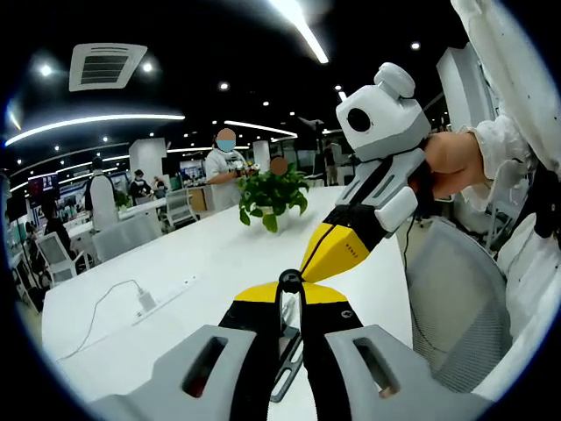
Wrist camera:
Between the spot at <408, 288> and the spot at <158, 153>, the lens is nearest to the spot at <408, 288>.
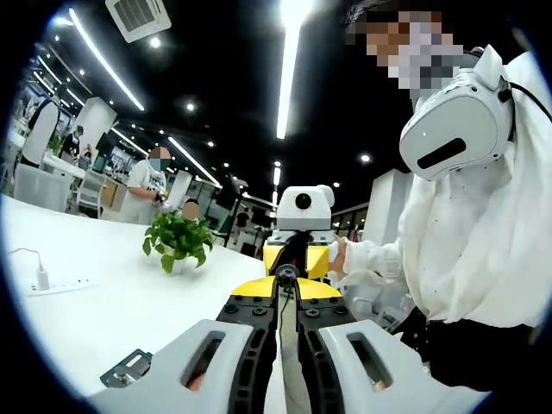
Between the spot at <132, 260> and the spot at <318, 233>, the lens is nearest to the spot at <318, 233>.
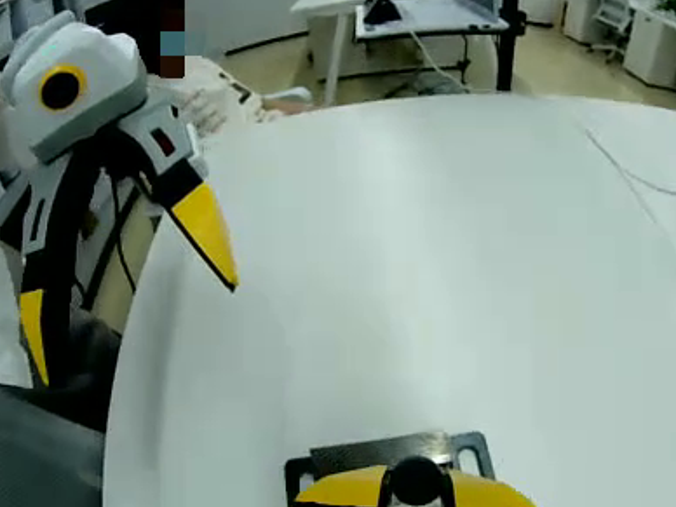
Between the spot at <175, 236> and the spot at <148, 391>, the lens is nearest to the spot at <148, 391>.
